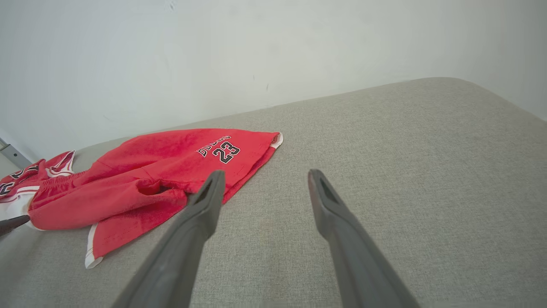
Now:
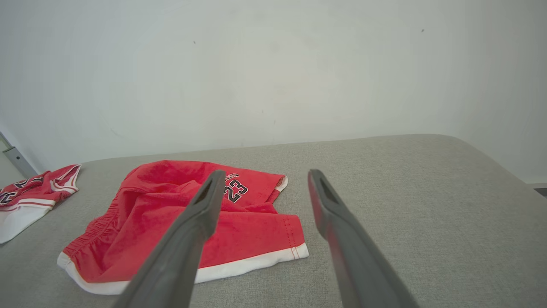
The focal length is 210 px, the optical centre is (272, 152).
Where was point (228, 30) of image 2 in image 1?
out of view
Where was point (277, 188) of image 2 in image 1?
[273, 145]
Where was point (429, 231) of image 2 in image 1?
[434, 167]
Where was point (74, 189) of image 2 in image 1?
[70, 173]
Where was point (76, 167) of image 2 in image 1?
[70, 153]
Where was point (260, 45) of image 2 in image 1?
out of view
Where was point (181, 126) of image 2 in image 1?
[171, 101]
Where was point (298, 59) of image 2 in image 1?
[284, 11]
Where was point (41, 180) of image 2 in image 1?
[36, 169]
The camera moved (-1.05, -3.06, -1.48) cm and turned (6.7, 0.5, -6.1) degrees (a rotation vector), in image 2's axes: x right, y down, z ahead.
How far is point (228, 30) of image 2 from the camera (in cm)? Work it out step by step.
Match in image 1: out of view, so can't triangulate
Depth ≈ 52.3 cm
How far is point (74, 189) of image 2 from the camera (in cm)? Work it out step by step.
Match in image 1: (70, 173)
Lens distortion: too large to triangulate
Depth ≈ 41.9 cm
